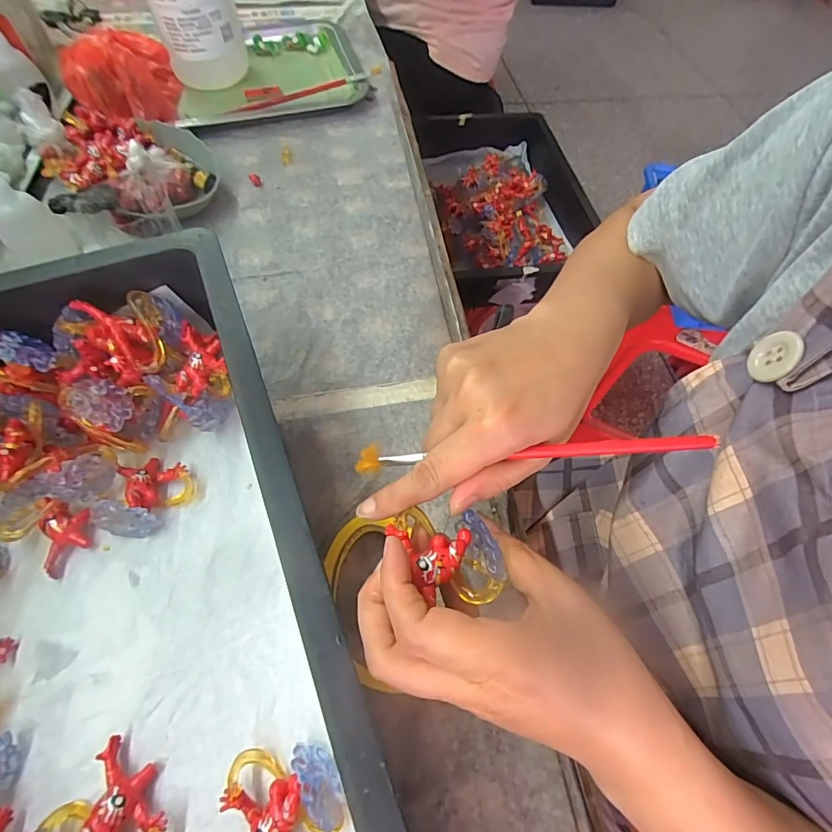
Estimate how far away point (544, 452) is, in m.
0.212
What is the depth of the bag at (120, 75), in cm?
50.3
